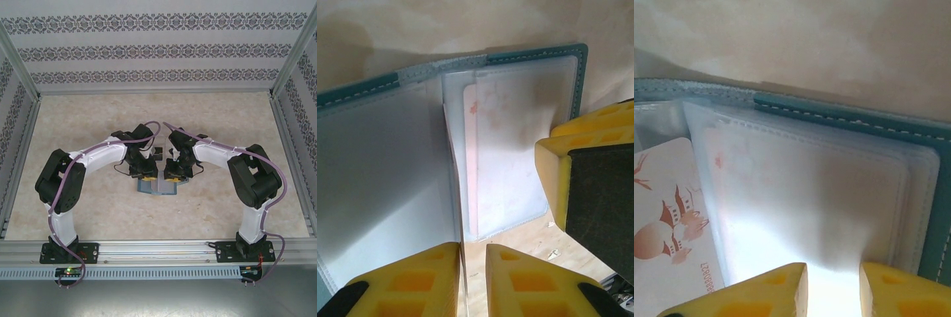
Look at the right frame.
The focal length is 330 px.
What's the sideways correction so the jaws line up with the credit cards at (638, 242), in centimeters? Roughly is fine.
left: 5
